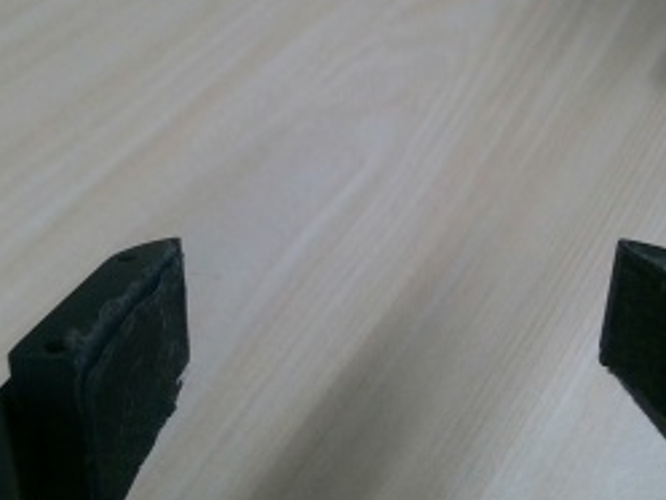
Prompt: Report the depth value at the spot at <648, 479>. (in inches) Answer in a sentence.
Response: From the lens, the spot at <648, 479> is about 6.1 in away.

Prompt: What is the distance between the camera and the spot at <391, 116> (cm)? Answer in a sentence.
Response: The spot at <391, 116> appears at a camera distance of 20.0 cm.

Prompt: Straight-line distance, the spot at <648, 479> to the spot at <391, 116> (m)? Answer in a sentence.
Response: The spot at <648, 479> and the spot at <391, 116> sit about 0.134 m from each other.

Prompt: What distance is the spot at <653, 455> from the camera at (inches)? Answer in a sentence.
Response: Measured from the camera, the spot at <653, 455> is 6.2 in away.

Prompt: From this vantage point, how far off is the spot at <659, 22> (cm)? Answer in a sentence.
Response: The spot at <659, 22> lies at roughly 22.7 cm from the camera.

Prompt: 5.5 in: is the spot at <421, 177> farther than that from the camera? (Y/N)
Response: Y

